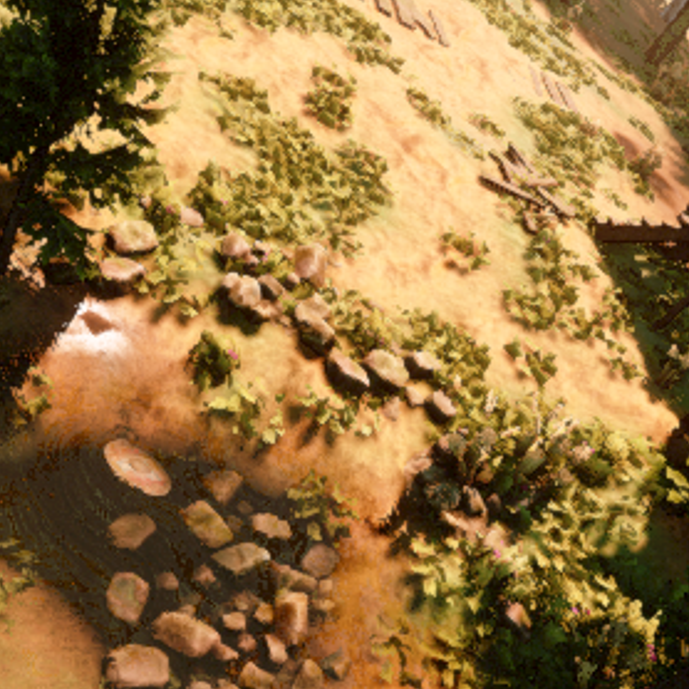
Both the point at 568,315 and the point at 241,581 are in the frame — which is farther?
the point at 568,315

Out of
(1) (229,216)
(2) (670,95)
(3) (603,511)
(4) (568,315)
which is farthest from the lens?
(2) (670,95)

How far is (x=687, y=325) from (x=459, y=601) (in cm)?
763

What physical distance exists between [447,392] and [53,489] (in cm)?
500

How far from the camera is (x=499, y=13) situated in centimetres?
2102

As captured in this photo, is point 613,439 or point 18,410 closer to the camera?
point 18,410

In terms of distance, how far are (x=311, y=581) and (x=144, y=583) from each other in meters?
1.81

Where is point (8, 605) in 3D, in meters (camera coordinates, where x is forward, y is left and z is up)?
(6.26, 2.80, -2.19)

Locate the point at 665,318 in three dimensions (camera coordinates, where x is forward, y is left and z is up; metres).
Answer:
(13.06, -5.12, 0.30)

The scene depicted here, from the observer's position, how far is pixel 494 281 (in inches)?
481

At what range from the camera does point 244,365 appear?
29.9 ft

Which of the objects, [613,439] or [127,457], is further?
[613,439]

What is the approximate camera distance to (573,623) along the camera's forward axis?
7.83 metres

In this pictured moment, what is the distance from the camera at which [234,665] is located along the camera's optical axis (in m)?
7.09

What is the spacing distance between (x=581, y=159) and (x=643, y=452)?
1023 cm

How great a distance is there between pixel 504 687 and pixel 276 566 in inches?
110

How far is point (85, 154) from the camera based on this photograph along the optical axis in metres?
6.95

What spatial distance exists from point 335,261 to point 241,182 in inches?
61.8

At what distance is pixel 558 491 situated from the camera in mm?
9872

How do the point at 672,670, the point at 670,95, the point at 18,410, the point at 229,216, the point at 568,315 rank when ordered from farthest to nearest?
the point at 670,95 > the point at 568,315 > the point at 229,216 > the point at 672,670 > the point at 18,410

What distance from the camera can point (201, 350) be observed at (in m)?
8.88

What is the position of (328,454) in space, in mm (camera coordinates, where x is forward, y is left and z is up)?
(9172, 193, -1339)

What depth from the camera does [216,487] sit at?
8.30 m
